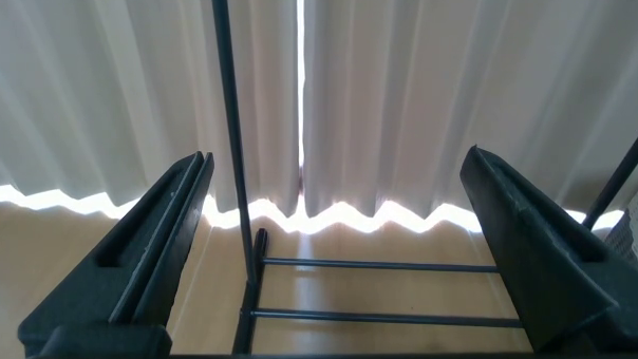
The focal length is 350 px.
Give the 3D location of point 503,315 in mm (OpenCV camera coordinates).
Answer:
(455, 336, 854)

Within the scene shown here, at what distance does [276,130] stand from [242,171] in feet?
1.010

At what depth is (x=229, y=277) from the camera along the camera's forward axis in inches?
35.59

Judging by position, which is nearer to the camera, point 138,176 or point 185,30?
point 185,30

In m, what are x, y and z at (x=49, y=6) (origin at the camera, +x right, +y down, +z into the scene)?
(-0.614, -0.393, 0.745)

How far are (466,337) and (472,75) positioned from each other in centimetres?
61.9

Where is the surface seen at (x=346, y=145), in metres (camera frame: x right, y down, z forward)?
(0.075, -0.097, 0.952)

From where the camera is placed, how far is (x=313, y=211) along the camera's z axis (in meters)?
1.068

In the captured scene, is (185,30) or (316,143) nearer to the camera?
(185,30)

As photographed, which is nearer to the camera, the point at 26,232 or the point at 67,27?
the point at 67,27

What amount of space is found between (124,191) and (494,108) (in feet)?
3.646

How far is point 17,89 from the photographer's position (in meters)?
0.874

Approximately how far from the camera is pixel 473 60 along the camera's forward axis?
79.1 centimetres

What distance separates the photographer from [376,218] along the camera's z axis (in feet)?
3.560

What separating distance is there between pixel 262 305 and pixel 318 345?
0.168 m

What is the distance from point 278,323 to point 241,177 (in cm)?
38.6

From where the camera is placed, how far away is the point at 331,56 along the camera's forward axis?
31.68 inches

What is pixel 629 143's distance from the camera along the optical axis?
92.1 centimetres

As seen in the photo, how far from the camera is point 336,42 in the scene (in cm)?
78.6

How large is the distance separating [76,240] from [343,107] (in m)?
0.877

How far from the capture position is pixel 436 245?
1.026 meters
